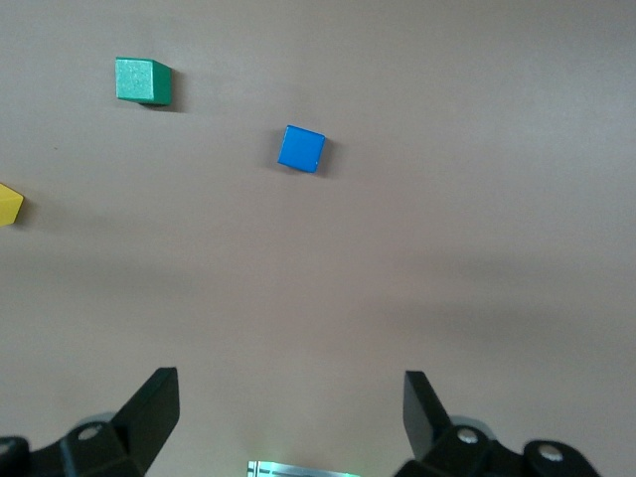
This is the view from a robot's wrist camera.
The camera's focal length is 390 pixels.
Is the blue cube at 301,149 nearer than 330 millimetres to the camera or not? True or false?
false
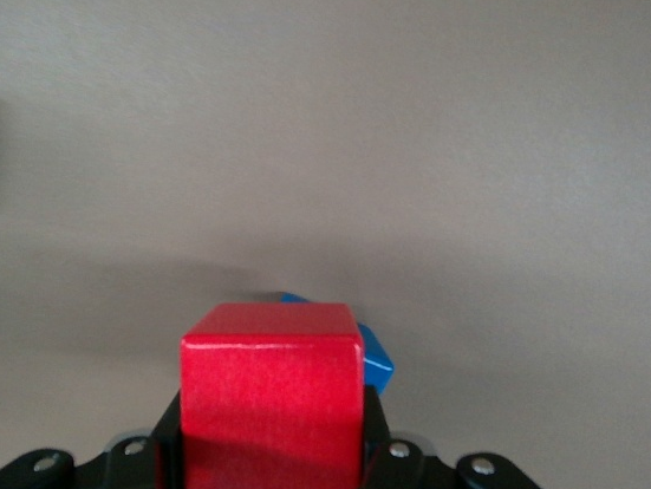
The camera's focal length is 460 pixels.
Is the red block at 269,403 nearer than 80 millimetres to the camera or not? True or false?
false
